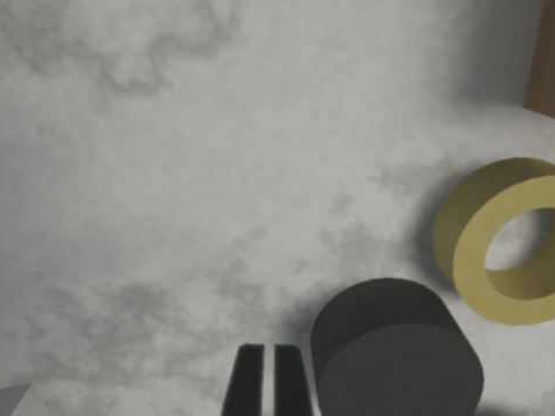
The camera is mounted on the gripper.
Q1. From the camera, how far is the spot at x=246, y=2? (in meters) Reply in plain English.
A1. I'd say 0.127 m.

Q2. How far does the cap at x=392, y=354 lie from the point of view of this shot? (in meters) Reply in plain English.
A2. Around 0.141 m.

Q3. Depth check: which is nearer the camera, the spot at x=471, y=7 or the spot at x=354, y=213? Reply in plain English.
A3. I'd say the spot at x=471, y=7.

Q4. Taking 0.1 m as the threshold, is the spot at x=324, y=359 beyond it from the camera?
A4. yes

